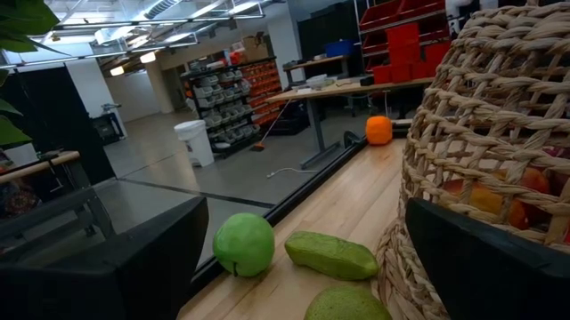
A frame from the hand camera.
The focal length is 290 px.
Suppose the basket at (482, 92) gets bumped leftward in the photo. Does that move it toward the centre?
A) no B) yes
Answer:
B
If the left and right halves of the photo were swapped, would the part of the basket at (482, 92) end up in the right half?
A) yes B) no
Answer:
B
